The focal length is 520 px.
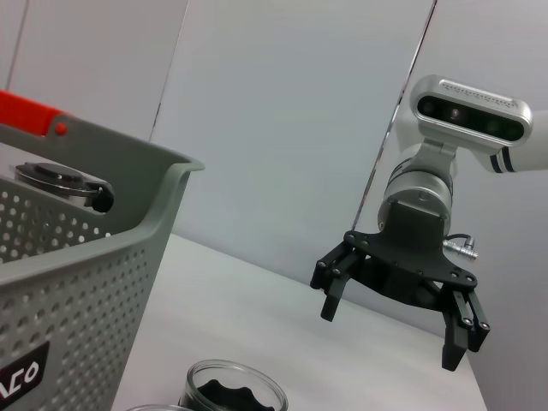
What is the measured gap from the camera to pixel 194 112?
89.3cm

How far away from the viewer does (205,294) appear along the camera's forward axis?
0.666 m

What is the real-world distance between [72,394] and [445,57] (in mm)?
711

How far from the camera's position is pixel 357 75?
2.695 ft

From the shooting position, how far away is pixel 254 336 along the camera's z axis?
58.3 cm

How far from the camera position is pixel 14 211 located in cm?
40.1

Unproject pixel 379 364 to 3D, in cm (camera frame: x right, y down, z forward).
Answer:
(13.2, 18.5, 62.3)

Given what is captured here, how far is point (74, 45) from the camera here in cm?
89.9

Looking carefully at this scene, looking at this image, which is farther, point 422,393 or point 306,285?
point 306,285

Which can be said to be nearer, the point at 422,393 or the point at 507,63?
the point at 422,393

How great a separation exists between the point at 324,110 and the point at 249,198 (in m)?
0.190

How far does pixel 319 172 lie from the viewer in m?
0.847

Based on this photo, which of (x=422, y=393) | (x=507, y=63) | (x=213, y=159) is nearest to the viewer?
(x=422, y=393)

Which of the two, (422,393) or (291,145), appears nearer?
(422,393)

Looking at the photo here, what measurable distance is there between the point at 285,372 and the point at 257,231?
38.3 centimetres

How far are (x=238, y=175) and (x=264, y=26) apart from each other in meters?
0.246

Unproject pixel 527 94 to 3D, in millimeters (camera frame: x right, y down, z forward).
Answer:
(377, -167, 767)

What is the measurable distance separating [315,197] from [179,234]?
0.250 m

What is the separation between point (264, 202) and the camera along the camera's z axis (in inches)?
34.43

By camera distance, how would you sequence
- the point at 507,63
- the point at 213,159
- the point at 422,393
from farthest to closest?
the point at 213,159, the point at 507,63, the point at 422,393

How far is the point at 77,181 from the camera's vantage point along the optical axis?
525 mm

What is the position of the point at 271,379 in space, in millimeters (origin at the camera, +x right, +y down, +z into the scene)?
(3, 161, 493)

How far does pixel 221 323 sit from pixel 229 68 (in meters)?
0.460
